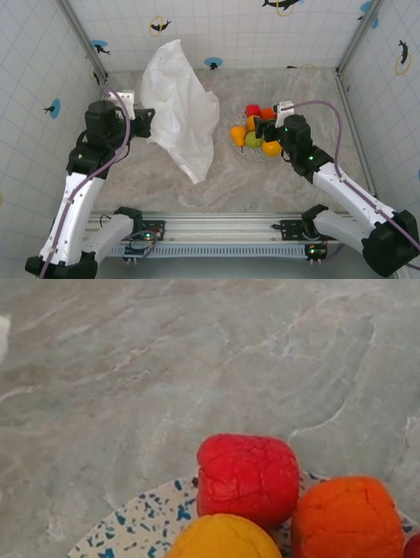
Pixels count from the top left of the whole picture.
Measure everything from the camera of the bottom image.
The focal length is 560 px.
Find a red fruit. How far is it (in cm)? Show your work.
Location: (247, 475)
Endpoints: (198, 478), (299, 486)
Apparent size = √((299 - 198)² + (486 - 478)²) = 101 px
Real size ≈ 5.7 cm
Distance from the camera = focal length · real size / apparent size = 560 · 5.7 / 101 = 31.6 cm
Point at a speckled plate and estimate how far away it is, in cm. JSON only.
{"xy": [110, 541], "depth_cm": 34.4}
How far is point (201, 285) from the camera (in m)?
0.53
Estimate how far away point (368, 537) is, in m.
0.27
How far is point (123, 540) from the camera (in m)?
0.34
